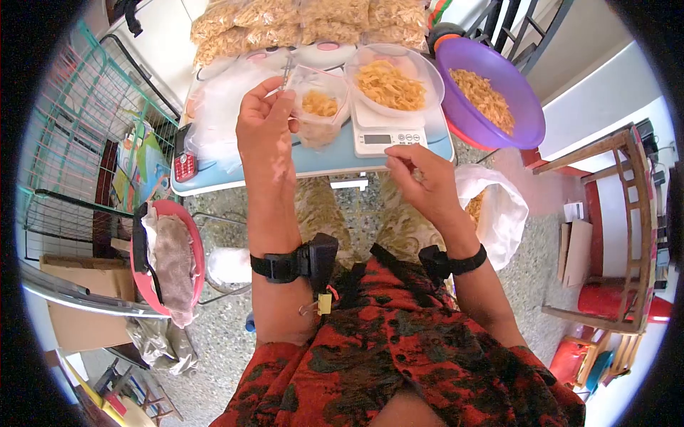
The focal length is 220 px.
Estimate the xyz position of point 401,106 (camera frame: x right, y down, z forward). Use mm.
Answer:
(86, -181, 334)

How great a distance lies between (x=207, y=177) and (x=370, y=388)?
16.12 inches

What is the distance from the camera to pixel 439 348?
0.200 m

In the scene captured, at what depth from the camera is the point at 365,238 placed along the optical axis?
0.873m

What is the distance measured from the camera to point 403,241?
49.8 cm

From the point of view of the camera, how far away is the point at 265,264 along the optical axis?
8.91 inches

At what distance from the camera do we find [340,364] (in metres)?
0.186

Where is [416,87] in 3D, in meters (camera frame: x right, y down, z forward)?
(0.123, -0.238, 0.350)

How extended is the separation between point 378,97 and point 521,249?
1154 millimetres

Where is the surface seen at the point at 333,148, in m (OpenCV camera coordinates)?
(-0.030, -0.116, 0.378)

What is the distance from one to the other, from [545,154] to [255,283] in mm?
1448

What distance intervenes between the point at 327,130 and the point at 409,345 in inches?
12.25

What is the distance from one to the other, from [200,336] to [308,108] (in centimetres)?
113.6

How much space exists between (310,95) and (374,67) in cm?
14.3

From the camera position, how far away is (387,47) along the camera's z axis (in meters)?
0.427

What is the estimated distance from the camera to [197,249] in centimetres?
40.5

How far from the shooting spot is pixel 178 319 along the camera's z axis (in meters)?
0.337

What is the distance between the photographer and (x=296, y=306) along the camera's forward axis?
25.2 cm
